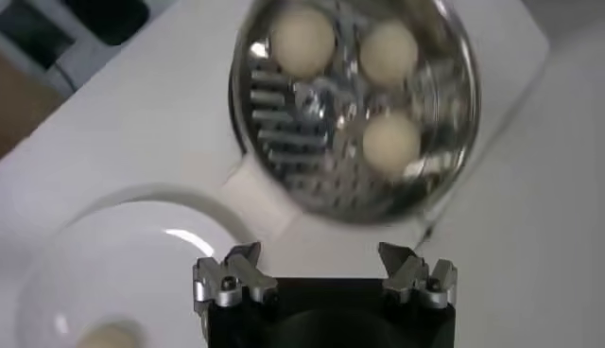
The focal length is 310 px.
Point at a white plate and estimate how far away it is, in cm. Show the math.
Location: (110, 274)
Edges: (126, 203), (126, 320)
Span in the image = 320 - 203 = 117 px
Physical span: about 18.4 cm
Depth = focal length * physical span / span in the image = 310 * 18.4 / 117 = 48.8 cm
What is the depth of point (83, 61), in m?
0.865
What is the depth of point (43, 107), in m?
0.841
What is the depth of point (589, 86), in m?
0.620
